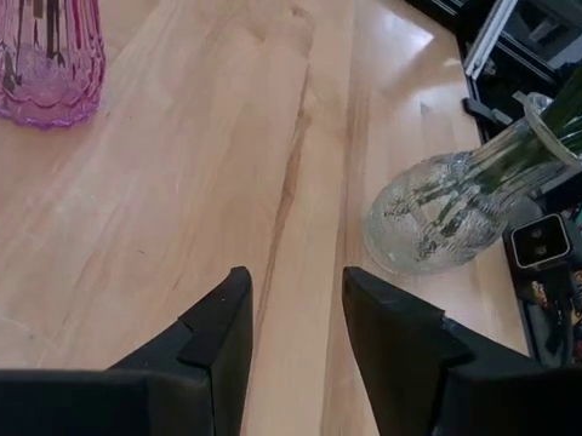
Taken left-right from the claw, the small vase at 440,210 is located 97 mm to the right.
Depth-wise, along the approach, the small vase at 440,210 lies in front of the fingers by 125 mm.
